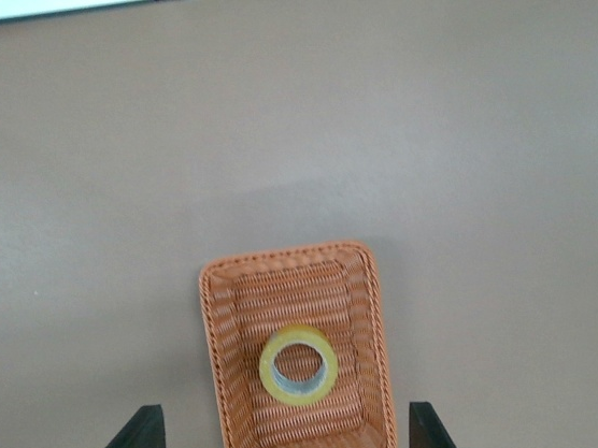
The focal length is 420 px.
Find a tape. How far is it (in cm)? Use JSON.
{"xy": [294, 392], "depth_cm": 60.1}
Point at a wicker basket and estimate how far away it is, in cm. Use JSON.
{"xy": [323, 287], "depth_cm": 62.6}
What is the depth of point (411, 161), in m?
0.618
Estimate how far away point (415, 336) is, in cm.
64.1
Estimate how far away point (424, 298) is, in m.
0.637
